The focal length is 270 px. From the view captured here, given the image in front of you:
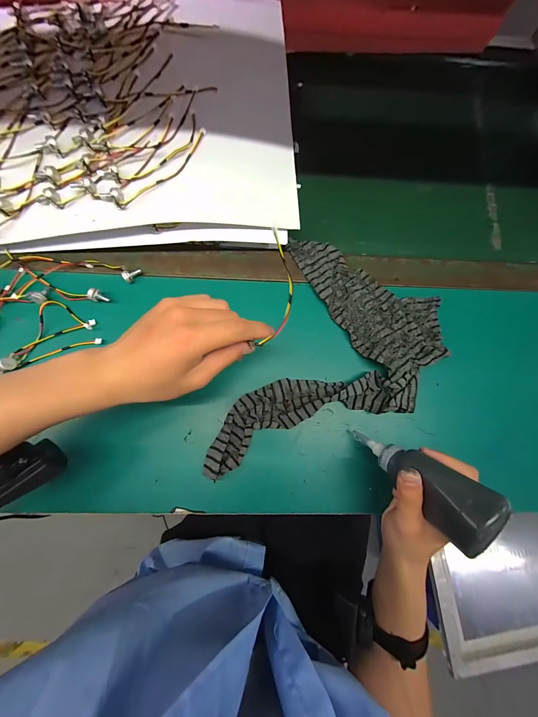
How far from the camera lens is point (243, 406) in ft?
1.100

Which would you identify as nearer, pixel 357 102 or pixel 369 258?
pixel 369 258

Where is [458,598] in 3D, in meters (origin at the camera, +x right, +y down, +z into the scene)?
(0.459, 0.582, 0.649)

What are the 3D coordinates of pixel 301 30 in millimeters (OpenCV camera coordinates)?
(55, -543, 443)

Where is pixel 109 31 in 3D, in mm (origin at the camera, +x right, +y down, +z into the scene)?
(-213, -437, 357)

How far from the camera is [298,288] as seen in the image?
14.87 inches

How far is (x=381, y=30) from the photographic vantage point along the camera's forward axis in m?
0.452

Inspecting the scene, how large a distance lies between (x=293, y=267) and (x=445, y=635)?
35.26 inches

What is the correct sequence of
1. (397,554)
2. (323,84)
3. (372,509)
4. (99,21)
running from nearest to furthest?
(397,554)
(372,509)
(99,21)
(323,84)

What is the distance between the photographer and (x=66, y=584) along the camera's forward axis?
826 mm

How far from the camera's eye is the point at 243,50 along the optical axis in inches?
14.61

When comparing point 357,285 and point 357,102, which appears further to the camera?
point 357,102

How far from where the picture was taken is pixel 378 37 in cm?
46.1

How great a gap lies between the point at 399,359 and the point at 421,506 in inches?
6.58

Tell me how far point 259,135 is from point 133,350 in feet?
1.168

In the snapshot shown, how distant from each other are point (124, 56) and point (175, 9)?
10.8 cm

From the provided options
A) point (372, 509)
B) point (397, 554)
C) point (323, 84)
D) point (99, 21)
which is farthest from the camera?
point (323, 84)

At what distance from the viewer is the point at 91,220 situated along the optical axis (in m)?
0.332

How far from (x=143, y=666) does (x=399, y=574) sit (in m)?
0.246

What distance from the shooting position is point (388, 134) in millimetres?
482

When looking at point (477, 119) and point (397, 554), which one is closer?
point (397, 554)

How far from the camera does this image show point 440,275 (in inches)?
15.92

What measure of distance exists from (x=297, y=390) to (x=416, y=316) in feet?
0.666
